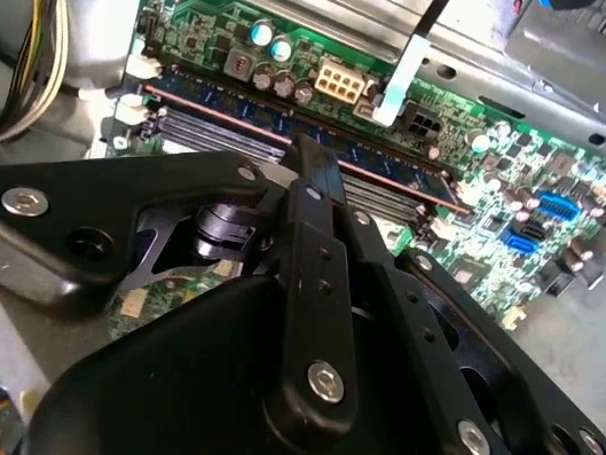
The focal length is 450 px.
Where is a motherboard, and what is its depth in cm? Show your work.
Location: (467, 185)
Opposite edges: (130, 50), (593, 256)
Size in the image = √((593 - 130)² + (256 - 50)²) = 507 px
Real size ≈ 24.0 cm
Depth = focal length × real size / size in the image = 450 × 24.0 / 507 = 21.3 cm
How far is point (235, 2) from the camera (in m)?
0.18
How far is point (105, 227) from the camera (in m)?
0.07
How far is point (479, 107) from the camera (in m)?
0.20
